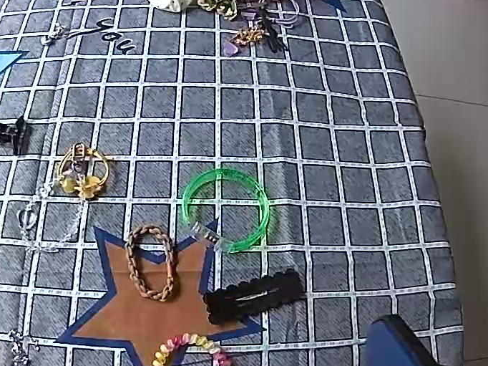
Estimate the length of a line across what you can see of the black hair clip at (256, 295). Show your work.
Actual size ≈ 8.4 cm
Endpoints: (207, 310), (302, 282)
Apparent size = sqrt((302 - 207)^2 + (310 - 282)^2) = 99 px
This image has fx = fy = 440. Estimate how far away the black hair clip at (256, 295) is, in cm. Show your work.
Distance = focal length * actual size / apparent size = 440 * 8.4 / 99 = 37.3 cm
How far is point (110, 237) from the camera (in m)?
0.38
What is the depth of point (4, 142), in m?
0.42
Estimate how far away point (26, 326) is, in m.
0.35
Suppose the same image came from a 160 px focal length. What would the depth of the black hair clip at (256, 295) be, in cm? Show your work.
Distance = focal length * actual size / apparent size = 160 * 8.4 / 99 = 13.6 cm
